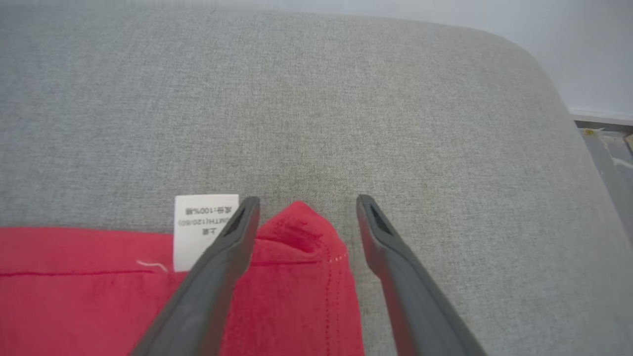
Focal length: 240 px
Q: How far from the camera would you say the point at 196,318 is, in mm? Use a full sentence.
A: The z-distance from the camera to the point at 196,318 is 61 millimeters.
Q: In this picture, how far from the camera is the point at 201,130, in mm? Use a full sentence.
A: The camera is separated from the point at 201,130 by 140 millimeters.
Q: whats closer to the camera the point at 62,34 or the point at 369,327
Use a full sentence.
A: Out of the point at 62,34 and the point at 369,327, closest to the camera is the point at 369,327.
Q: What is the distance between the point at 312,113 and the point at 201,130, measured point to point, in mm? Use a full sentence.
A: The estimated distance from the point at 201,130 to the point at 312,113 is 68 millimeters.
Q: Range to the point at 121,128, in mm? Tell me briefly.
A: The camera depth at the point at 121,128 is 135 millimeters.
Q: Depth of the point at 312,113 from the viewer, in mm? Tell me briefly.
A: The camera depth at the point at 312,113 is 155 millimeters.
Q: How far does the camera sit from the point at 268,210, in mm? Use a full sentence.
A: The point at 268,210 lies at roughly 128 millimeters from the camera.
